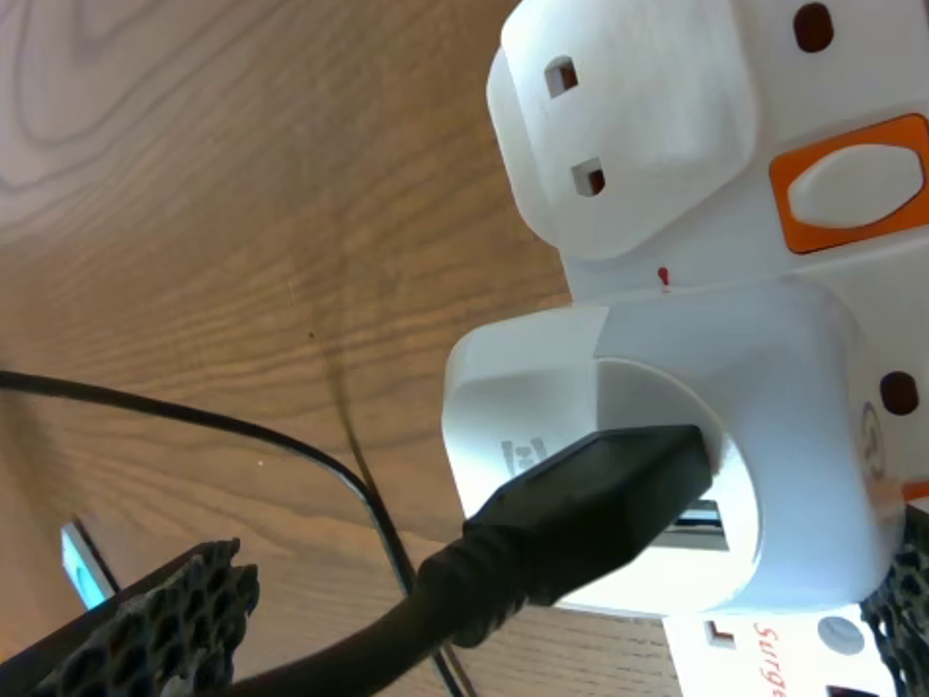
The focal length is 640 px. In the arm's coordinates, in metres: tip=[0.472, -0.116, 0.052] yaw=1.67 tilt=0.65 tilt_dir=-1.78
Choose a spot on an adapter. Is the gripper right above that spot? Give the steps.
Adapter: pixel (695, 385)
Going straight down, the gripper lands at: (695, 441)
Gap right in the image ≈ 0.022 m
Gap up in the image ≈ 0.033 m
Image right, in the arm's axes = (cos(yaw), sin(yaw)) = (cos(1.67), sin(1.67)) = (-0.099, 0.995)
Image up, in the arm's axes = (-sin(yaw), cos(yaw)) = (-0.995, -0.099)
Move = gap right × image right + gap up × image up = 0.022 × (-0.099, 0.995) + 0.033 × (-0.995, -0.099) = (-0.035, 0.019) m
Target = tip + move = (0.472, -0.116) + (-0.035, 0.019) = (0.437, -0.097) m
Distance to move = √((-0.035)² + 0.019²) = 0.040 m
Lined up (within 0.02 m)? 0.040 ≥ 0.02, so no
